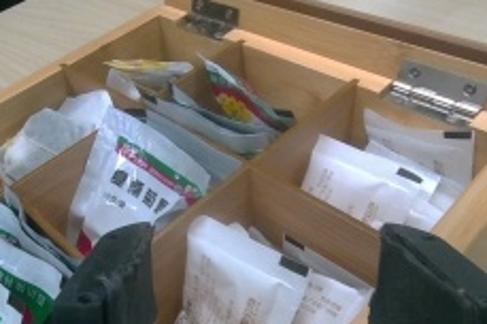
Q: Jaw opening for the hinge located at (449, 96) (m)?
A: 0.017 m
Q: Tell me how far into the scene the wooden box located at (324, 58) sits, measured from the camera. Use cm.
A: 22.1 cm
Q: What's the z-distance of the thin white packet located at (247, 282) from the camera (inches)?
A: 5.9 in
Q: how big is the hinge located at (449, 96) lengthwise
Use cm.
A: 3.6 cm
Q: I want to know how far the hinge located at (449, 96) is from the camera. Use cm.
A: 18.9 cm
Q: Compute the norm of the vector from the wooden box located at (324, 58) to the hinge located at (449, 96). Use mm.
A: 61 mm
